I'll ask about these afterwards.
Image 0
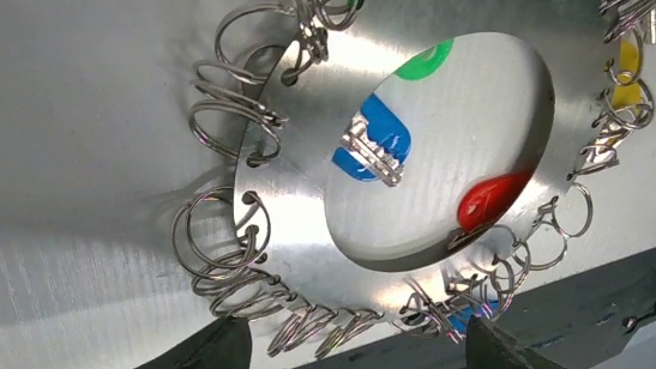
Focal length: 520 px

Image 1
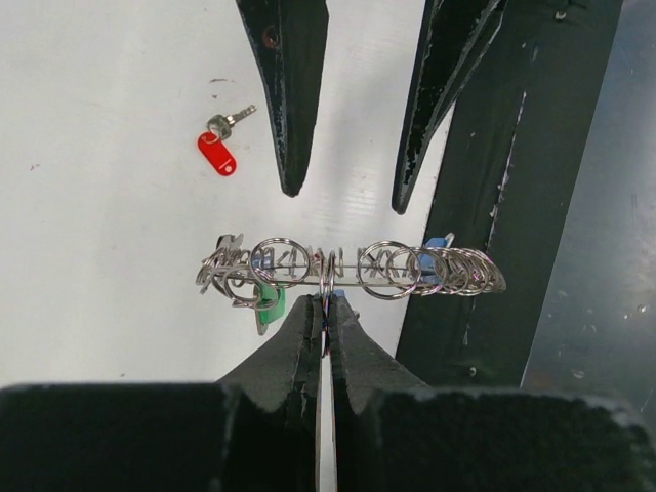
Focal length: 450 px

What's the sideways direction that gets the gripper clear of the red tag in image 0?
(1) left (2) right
(1)

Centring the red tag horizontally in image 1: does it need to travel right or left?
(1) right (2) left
(1)

